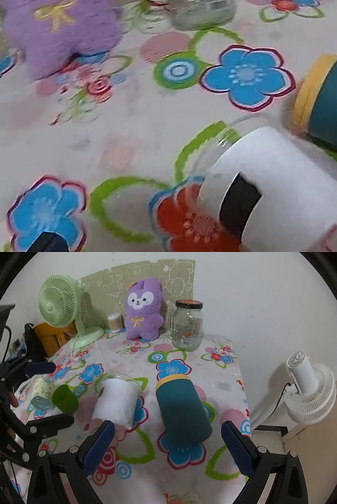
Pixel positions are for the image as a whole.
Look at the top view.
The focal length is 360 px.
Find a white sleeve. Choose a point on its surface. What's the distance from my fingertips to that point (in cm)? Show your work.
Where the fingertips would meet: pixel (216, 226), depth ≈ 13.1 cm
White sleeve: pixel (271, 195), depth ≈ 17.8 cm
Forward = object depth - fingertip depth = 17.8 - 13.1 = 4.7 cm
Right of the fingertips ≈ 2.8 cm
Down from the fingertips ≈ -0.3 cm
Straight-line distance = √(forward² + right² + down²) = √(4.7² + 2.8² + (-0.3)²) = 5.5 cm
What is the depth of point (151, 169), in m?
0.278
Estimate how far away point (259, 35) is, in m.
0.381
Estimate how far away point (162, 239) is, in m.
0.236
